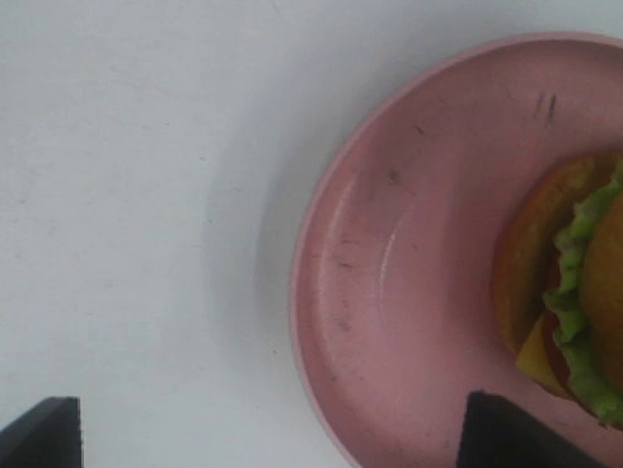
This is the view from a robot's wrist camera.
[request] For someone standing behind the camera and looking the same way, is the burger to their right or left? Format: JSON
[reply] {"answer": "right"}
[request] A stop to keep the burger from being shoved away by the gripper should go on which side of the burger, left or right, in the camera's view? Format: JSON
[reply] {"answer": "right"}
